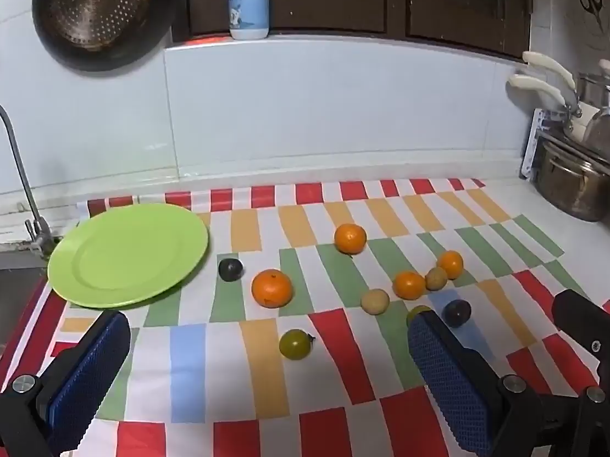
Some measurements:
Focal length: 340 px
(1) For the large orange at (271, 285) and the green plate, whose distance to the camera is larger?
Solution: The green plate.
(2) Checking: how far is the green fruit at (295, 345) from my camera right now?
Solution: 27.7 centimetres.
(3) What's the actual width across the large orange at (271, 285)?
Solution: 4.1 centimetres.
